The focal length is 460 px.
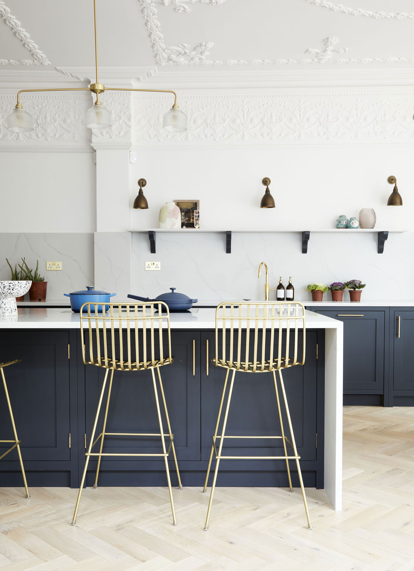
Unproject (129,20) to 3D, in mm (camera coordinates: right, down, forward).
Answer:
(-587, -2007, 3471)

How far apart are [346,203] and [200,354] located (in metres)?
2.78

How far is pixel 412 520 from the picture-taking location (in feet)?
6.92

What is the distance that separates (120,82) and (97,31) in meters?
0.75

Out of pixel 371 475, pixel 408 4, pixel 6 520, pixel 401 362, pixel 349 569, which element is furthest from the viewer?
pixel 401 362

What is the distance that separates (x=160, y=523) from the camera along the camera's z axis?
6.89 ft

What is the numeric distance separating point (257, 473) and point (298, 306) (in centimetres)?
129

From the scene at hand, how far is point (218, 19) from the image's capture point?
11.4ft

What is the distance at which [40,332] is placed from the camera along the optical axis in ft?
8.05

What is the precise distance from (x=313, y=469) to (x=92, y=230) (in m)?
3.12

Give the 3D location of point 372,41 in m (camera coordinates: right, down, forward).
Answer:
(1.37, -2.02, 3.78)

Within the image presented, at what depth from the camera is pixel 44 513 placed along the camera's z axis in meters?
2.19

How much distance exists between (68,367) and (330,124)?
344 cm

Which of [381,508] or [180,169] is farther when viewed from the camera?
[180,169]

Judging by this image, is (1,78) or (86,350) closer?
(86,350)

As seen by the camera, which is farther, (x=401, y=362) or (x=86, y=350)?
(x=401, y=362)

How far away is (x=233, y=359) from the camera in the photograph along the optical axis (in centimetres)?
256

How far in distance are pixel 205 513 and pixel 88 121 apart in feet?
6.94

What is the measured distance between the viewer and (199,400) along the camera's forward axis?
243cm

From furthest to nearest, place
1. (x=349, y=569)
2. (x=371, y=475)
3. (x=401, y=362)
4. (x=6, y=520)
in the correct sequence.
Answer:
(x=401, y=362) > (x=371, y=475) > (x=6, y=520) > (x=349, y=569)

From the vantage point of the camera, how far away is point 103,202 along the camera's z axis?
175 inches

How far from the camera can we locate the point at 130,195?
4.52 m

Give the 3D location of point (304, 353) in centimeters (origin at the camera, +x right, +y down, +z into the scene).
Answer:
(45, 31, 210)
